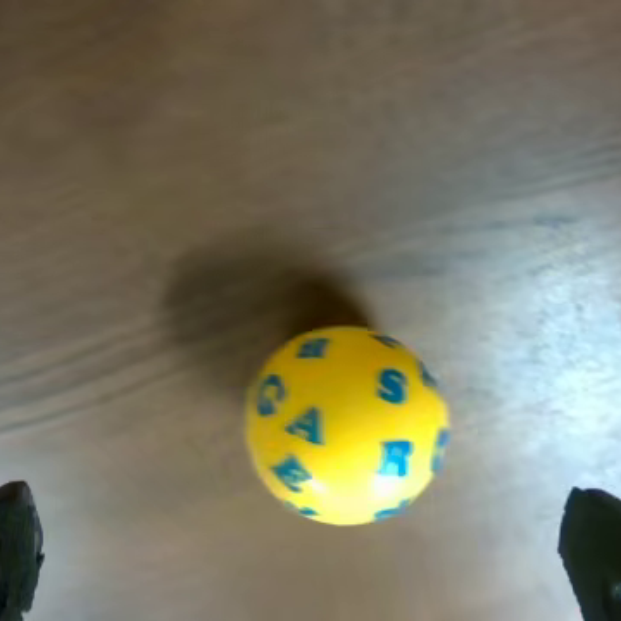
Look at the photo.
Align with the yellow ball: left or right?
right
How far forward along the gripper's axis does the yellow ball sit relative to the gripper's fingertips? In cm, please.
5.9
